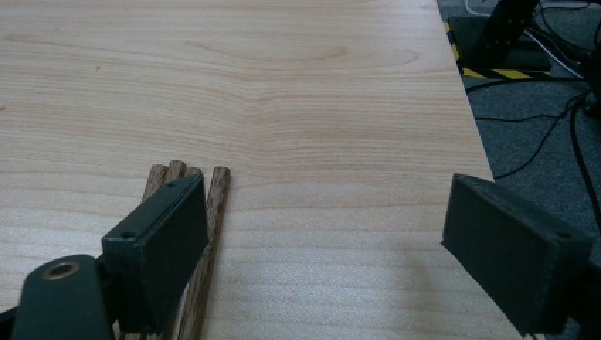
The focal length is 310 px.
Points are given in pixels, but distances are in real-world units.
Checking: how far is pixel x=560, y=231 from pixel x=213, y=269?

10.1 cm

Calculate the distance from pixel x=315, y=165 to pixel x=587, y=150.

113.0 cm

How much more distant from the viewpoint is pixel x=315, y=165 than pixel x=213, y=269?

2.6 cm

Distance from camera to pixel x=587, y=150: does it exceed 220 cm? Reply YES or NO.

NO

